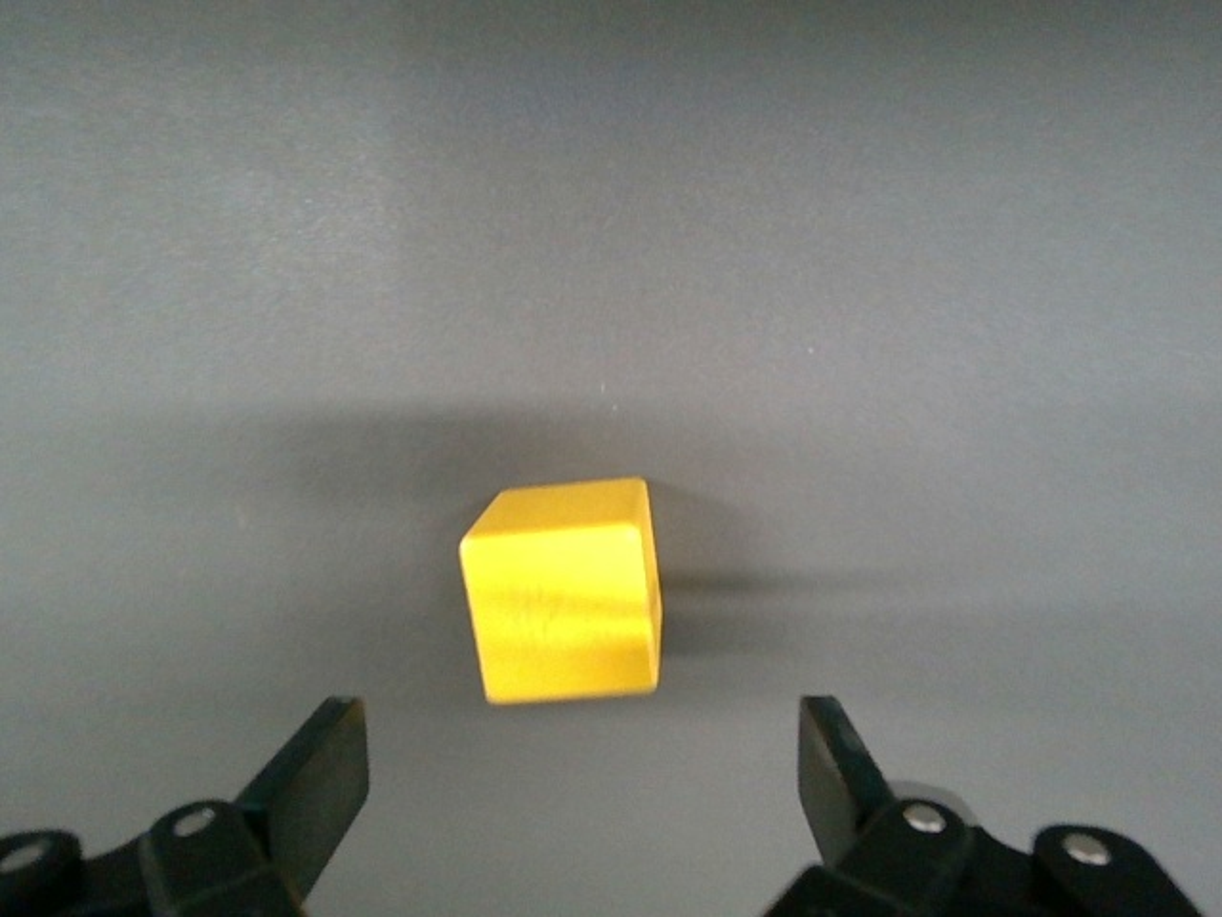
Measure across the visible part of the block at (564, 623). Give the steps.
Physical size ~ 6.3 cm
Opposite edges: (551, 485), (572, 698)
Apparent size = sqrt((572 - 551)**2 + (698 - 485)**2) = 214 px
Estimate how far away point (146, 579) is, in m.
0.253
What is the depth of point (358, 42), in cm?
21.1
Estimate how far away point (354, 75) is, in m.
0.213
